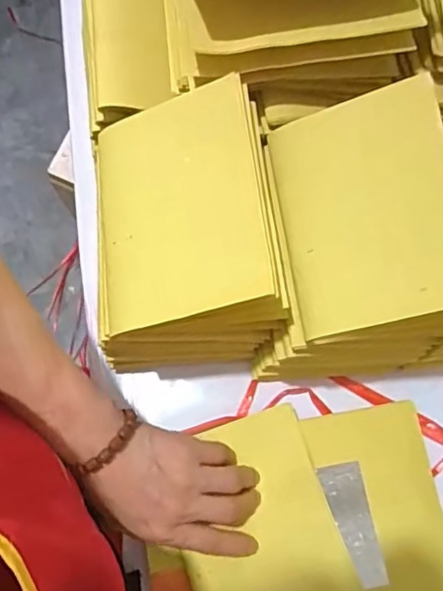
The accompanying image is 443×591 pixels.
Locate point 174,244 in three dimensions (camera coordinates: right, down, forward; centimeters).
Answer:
(-3.1, -3.3, 35.6)

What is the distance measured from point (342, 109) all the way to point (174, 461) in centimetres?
26.4

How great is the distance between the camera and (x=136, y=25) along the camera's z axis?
46.3 centimetres

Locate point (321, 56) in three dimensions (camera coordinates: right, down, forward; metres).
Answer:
(0.068, -0.162, 0.385)

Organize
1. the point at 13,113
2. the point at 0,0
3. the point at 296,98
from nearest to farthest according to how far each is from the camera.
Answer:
the point at 296,98 → the point at 13,113 → the point at 0,0

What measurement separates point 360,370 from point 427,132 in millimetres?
184

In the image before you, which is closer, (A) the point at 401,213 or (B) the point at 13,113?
(A) the point at 401,213

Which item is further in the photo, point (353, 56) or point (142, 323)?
point (353, 56)

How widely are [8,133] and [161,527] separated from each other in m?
1.481

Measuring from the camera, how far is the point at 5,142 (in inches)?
60.88

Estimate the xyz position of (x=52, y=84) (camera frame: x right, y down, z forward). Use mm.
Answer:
(-476, -587, 1547)

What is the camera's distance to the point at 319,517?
400 mm

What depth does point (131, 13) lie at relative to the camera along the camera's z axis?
46.1cm

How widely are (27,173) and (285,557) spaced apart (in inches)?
53.59

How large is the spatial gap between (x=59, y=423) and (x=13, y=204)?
1275mm

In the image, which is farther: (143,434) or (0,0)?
(0,0)

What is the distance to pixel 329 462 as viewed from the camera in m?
0.427

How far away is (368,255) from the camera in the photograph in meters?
0.354

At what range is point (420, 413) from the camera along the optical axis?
1.461 feet

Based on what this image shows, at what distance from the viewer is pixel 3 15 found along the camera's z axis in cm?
166.0

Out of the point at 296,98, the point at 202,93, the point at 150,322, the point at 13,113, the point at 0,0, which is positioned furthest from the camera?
the point at 0,0

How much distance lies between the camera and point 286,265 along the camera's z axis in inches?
14.22

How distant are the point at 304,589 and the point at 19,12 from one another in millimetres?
1772
